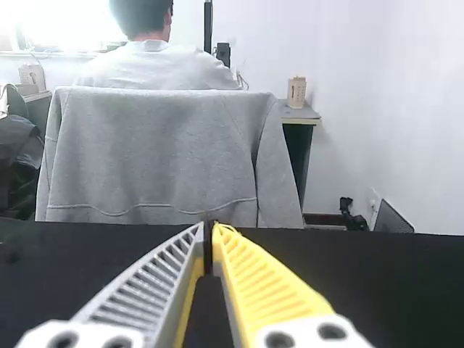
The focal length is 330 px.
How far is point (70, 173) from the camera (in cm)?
70.4
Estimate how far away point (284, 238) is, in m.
0.60
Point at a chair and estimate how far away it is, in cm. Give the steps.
Position in the image: (159, 153)
Edge pixels: (44, 153), (289, 160)
Size in pixels = √((289 - 44)² + (160 - 153)²) = 245 px
Physical size ≈ 55.1 cm
Depth = focal length × physical size / size in pixels = 330 × 55.1 / 245 = 74.2 cm
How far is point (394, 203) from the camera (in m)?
1.51
